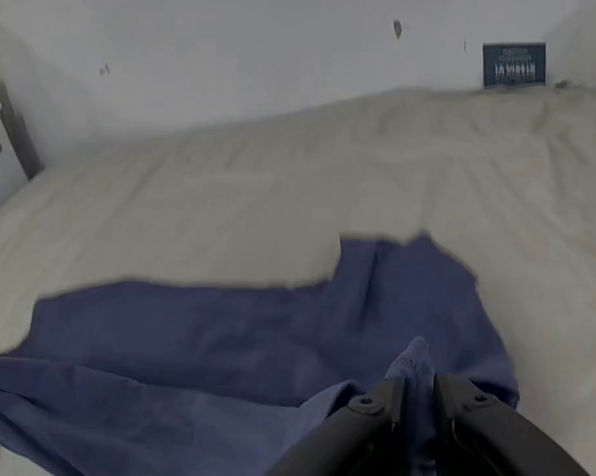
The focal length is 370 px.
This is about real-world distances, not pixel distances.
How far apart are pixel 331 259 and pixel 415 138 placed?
32.2cm

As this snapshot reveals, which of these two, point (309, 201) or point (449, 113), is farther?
point (449, 113)

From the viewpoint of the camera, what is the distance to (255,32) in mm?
938

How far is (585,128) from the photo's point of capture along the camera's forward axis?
502 millimetres

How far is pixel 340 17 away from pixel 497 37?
42.0 centimetres

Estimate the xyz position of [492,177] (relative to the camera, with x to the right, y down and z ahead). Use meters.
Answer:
(0.272, -0.087, 0.469)

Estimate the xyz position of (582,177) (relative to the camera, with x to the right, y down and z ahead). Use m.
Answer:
(0.392, -0.085, 0.404)

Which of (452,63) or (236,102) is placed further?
(236,102)

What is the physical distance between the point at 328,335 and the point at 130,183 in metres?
0.708

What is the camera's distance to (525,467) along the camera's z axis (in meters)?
0.051

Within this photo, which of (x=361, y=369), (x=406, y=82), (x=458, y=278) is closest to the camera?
(x=361, y=369)

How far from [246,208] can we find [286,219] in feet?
0.302

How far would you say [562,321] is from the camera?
27.3 centimetres

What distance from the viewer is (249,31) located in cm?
93.9

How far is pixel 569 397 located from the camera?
0.224 meters

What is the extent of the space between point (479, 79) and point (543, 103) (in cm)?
24.9

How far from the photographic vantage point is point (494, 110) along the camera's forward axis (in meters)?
0.670

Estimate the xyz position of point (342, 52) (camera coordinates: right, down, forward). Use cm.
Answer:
(9.5, -49.4, 91.3)

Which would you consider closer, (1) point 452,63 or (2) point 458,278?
(2) point 458,278

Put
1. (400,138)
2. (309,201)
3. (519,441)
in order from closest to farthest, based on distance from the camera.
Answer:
(519,441) < (309,201) < (400,138)

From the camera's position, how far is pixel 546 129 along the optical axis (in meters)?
0.539

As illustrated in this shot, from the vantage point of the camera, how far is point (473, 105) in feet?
2.334

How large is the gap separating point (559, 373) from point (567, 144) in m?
0.430
